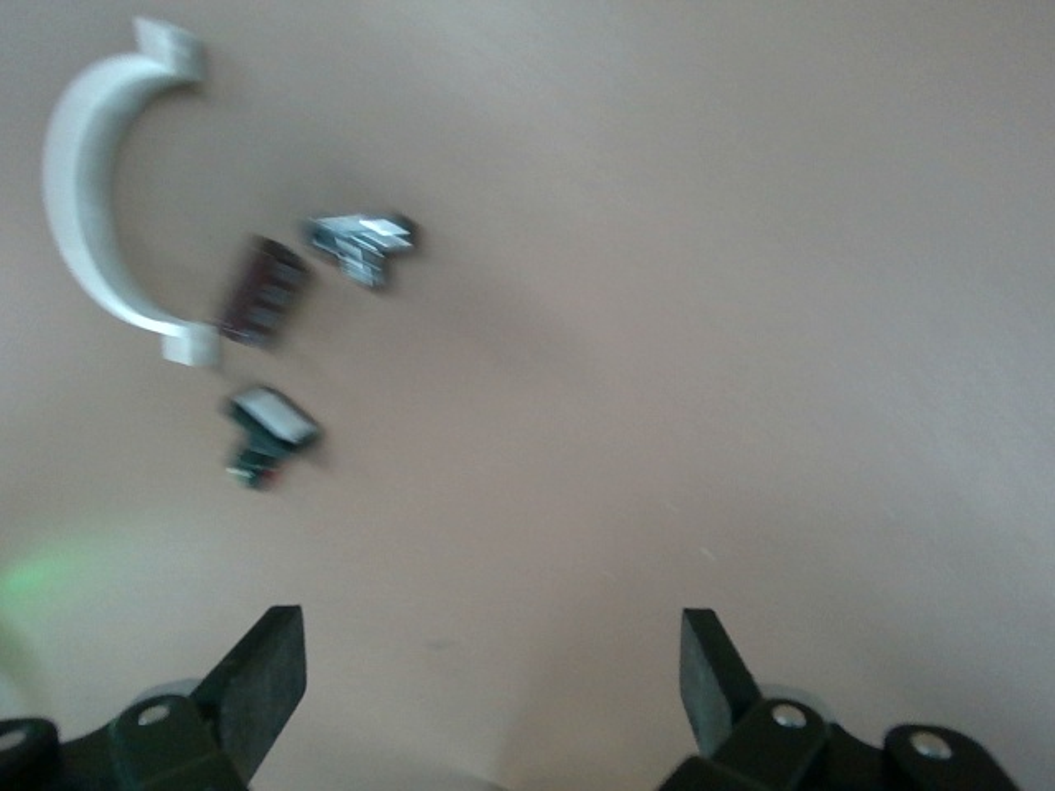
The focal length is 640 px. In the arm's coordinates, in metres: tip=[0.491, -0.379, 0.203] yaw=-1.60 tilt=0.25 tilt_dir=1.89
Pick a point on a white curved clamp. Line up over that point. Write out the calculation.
White curved clamp: pixel (111, 91)
Where the gripper would land: (601, 447)
Gap right in the picture ≈ -0.295 m
Gap up in the picture ≈ 0.213 m
Picture right, in the arm's axes = (cos(yaw), sin(yaw)) = (cos(-1.60), sin(-1.60)) = (-0.029, -1.000)
Picture up, in the arm's axes = (-sin(yaw), cos(yaw)) = (1.000, -0.029)
Move = gap right · picture right + gap up · picture up = -0.295 · (-0.029, -1.000) + 0.213 · (1.000, -0.029) = (0.222, 0.289) m
Target = tip + move = (0.491, -0.379) + (0.222, 0.289) = (0.713, -0.090) m
Length of the move = √(0.222² + 0.289²) = 0.364 m
Lined up before moving (within 0.02 m)? 0.364 ≥ 0.02, so no
